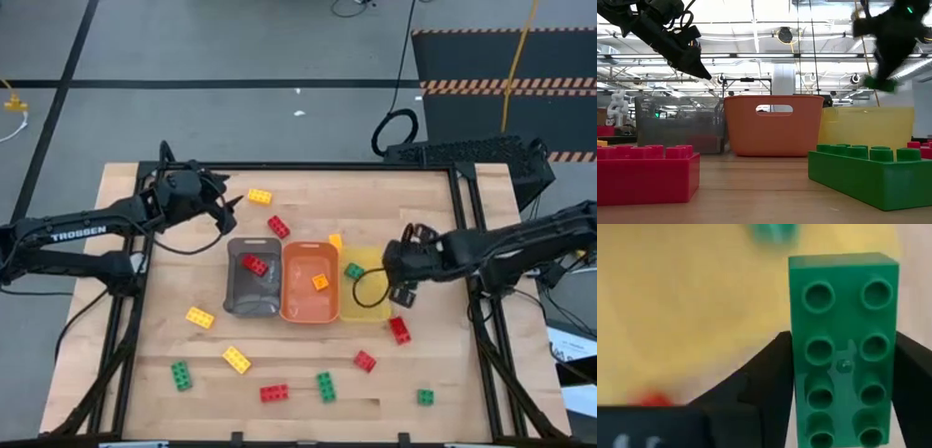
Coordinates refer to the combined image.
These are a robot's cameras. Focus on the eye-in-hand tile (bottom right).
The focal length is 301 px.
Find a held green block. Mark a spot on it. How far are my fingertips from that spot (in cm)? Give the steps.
Where the fingertips would meet: pixel (835, 343), depth ~ 10.9 cm
Held green block: pixel (841, 351), depth ~ 8.8 cm
Ahead = object depth - fingertip depth = 8.8 - 10.9 = -2.1 cm
Right of the fingertips ~ 0.0 cm
Down from the fingertips ~ -0.1 cm
Total distance = sqrt(ahead**2 + right**2 + down**2) = sqrt((-2.1)**2 + 0.0**2 + (-0.1)**2) = 2.1 cm
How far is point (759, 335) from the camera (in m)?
0.221
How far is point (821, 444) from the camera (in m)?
0.096
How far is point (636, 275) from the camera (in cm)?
20.6
